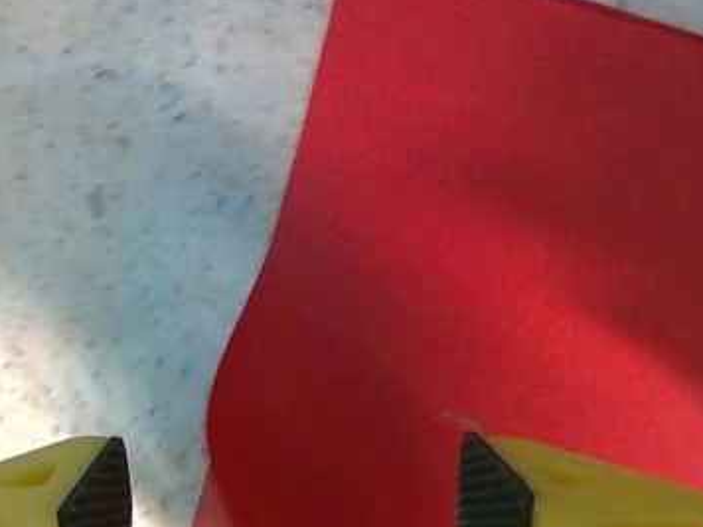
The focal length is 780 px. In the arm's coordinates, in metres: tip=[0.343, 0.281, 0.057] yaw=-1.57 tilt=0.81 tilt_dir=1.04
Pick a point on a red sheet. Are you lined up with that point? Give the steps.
Red sheet: pixel (585, 227)
Spot straight below the gripper: (486, 377)
Offset right in the image ≈ 0.017 m
Offset up in the image ≈ 0.027 m
Image right, in the arm's axes = (cos(yaw), sin(yaw)) = (cos(-1.57), sin(-1.57)) = (0.001, -1.000)
Image up, in the arm's axes = (-sin(yaw), cos(yaw)) = (1.000, 0.001)
Move = offset right * image right + offset up * image up = 0.017 * (0.001, -1.000) + 0.027 * (1.000, 0.001) = (0.027, -0.017) m
New position = tip + move = (0.343, 0.281) + (0.027, -0.017) = (0.370, 0.264) m
Distance to move = sqrt(0.027^2 + (-0.017)^2) = 0.032 m
Lined up (within 0.02 m)? 0.032 >= 0.02, so no
